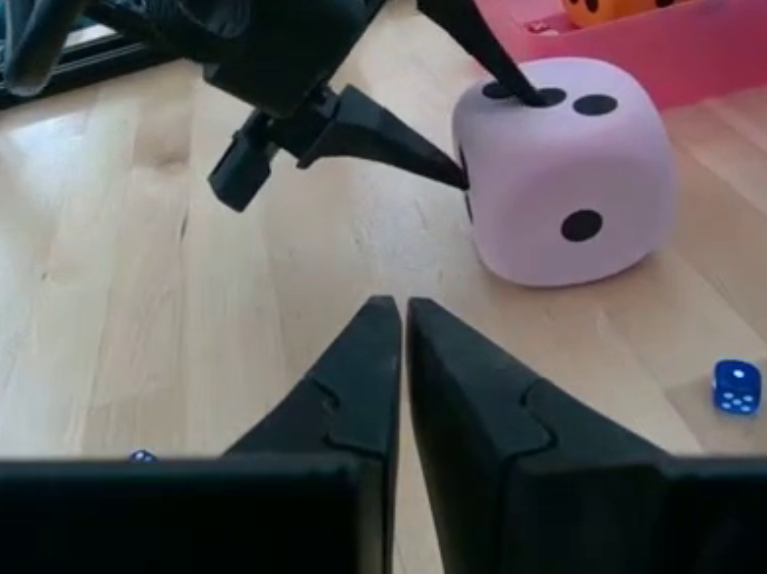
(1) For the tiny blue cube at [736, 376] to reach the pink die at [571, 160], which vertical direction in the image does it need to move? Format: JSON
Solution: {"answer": "up"}
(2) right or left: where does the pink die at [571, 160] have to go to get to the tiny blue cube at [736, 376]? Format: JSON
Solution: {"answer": "right"}
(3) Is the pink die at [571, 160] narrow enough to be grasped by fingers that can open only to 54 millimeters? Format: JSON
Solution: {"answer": false}
